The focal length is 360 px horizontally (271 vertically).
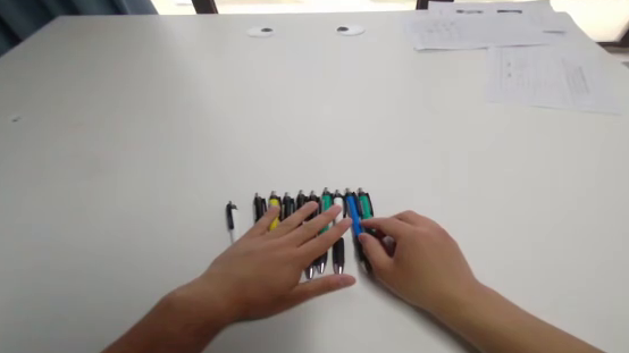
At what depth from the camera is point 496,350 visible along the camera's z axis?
0.241 meters

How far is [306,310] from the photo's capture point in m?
0.318

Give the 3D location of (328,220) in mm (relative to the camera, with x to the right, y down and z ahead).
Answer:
(16, 65, 384)

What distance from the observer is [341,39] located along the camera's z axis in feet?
2.683

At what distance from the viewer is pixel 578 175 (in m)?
0.433

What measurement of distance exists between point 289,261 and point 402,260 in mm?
106

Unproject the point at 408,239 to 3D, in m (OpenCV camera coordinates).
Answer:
(0.084, 0.074, 0.302)

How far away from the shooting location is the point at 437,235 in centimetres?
29.9

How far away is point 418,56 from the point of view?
729 millimetres

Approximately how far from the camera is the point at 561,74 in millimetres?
636

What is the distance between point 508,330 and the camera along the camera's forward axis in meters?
0.243

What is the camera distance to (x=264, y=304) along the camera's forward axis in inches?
11.79

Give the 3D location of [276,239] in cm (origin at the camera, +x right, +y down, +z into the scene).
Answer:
(-3.6, 8.4, 35.2)

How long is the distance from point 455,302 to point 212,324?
196mm
